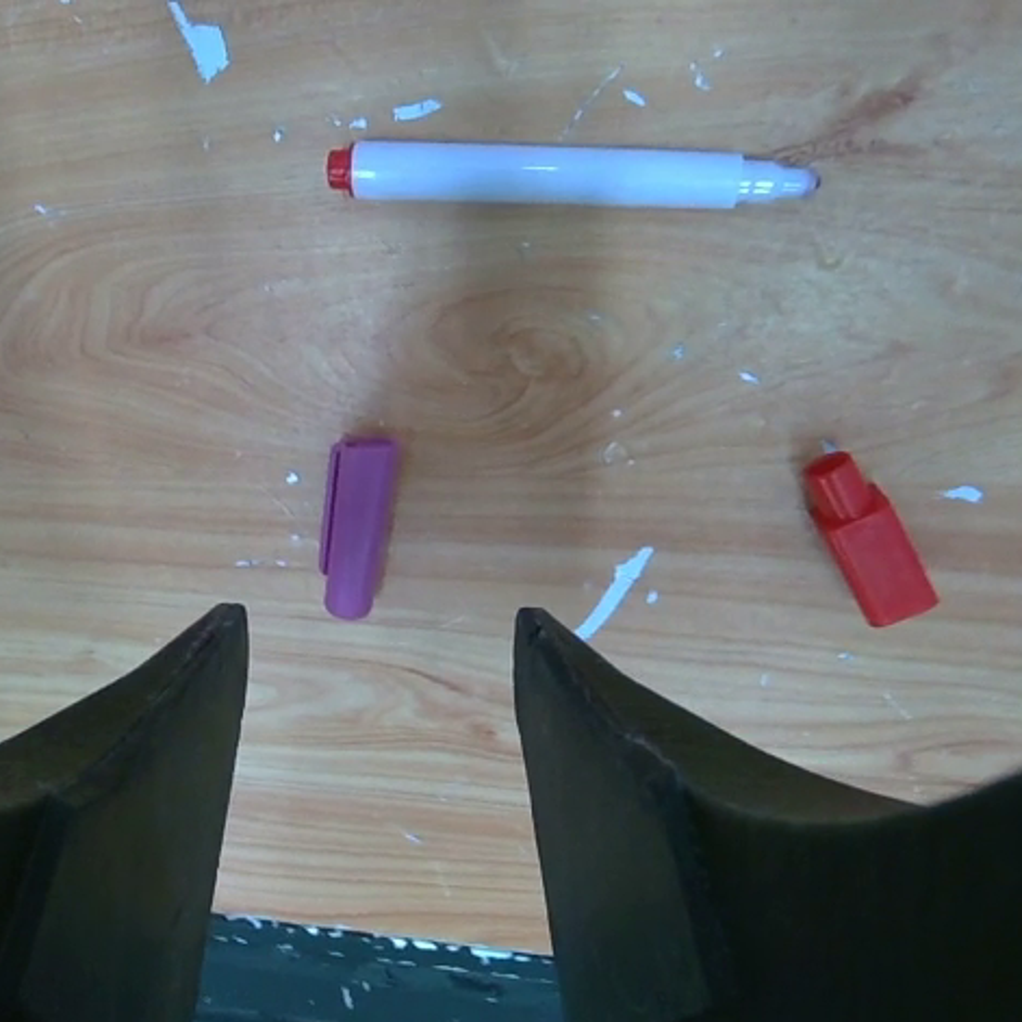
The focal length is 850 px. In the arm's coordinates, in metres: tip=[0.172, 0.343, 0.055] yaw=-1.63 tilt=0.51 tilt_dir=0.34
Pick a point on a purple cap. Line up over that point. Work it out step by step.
Purple cap: pixel (359, 528)
Going straight down, the gripper lands at: (399, 532)
Offset right in the image ~ -0.007 m
Offset up in the image ~ 0.004 m
Image right, in the arm's axes = (cos(yaw), sin(yaw)) = (cos(-1.63), sin(-1.63)) = (-0.059, -0.998)
Image up, in the arm's axes = (-sin(yaw), cos(yaw)) = (0.998, -0.059)
Move = offset right * image right + offset up * image up = -0.007 * (-0.059, -0.998) + 0.004 * (0.998, -0.059) = (0.004, 0.007) m
New position = tip + move = (0.172, 0.343) + (0.004, 0.007) = (0.176, 0.350) m
Distance to move = sqrt(0.004**2 + 0.007**2) = 0.008 m
Lined up before the move (within 0.02 m)? 0.008 < 0.02, so yes
